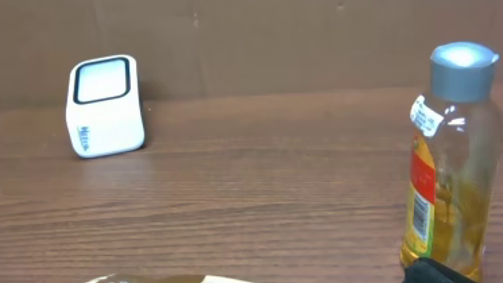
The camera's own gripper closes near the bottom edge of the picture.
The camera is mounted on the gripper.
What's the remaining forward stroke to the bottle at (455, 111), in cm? Approximately 15.0 cm
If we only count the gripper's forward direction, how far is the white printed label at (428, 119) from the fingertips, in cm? Approximately 15.6 cm
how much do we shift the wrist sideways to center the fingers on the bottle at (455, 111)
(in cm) Right: 14.3 cm
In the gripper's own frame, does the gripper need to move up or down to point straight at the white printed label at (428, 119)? Down
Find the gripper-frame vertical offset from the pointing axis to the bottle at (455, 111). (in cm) Down: 2.5 cm
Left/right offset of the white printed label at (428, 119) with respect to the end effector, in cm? Right: 13.3 cm
